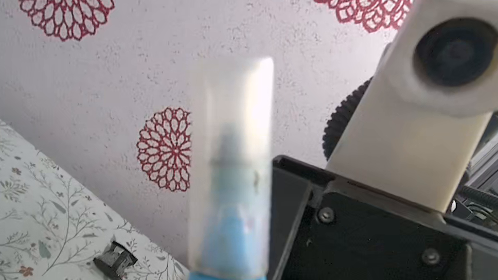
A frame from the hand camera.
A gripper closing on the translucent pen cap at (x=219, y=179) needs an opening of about 0.015 m.
